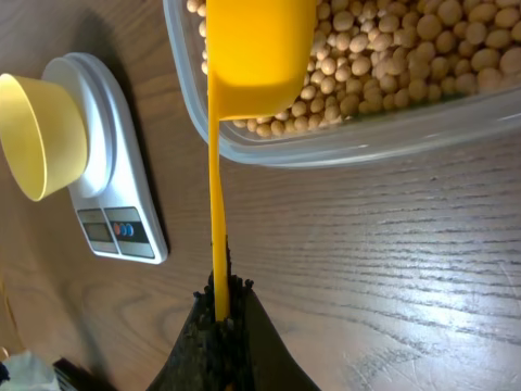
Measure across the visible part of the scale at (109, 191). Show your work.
Actual span: about 21.5 cm
Edges: (72, 54), (129, 260)
Span in the image = sqrt((129 - 72)^2 + (260 - 54)^2) = 214 px
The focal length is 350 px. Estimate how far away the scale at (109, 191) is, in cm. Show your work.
Depth = focal length * actual span / span in the image = 350 * 21.5 / 214 = 35.2 cm
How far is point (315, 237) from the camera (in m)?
0.228
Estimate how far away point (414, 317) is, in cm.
19.4
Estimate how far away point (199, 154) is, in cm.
28.5
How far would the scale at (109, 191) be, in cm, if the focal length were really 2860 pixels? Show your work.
Depth = focal length * actual span / span in the image = 2860 * 21.5 / 214 = 287.3 cm
